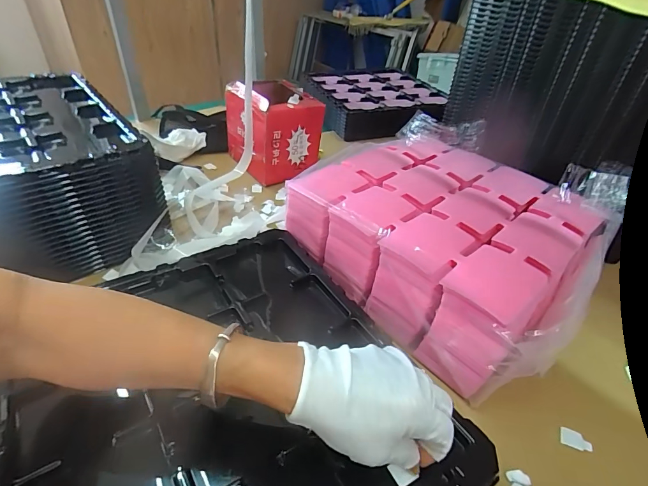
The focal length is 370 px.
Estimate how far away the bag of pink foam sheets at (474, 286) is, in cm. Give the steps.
Opposite edges: (287, 193), (584, 318)
Actual size ~ 42.6 cm
Size in pixels = sqrt((584 - 287)**2 + (318 - 193)**2) = 322 px
Depth = focal length * actual size / size in pixels = 370 * 42.6 / 322 = 49.0 cm
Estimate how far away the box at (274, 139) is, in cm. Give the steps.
Opposite edges: (274, 79), (274, 184)
Actual size ~ 20.9 cm
Size in pixels = 184 - 79 = 105 px
Depth = focal length * actual size / size in pixels = 370 * 20.9 / 105 = 73.6 cm
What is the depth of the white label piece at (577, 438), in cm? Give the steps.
Opposite edges: (559, 434), (592, 447)
Actual size ~ 3.4 cm
Size in pixels = sqrt((592 - 559)**2 + (447 - 434)**2) = 35 px
Depth = focal length * actual size / size in pixels = 370 * 3.4 / 35 = 35.9 cm
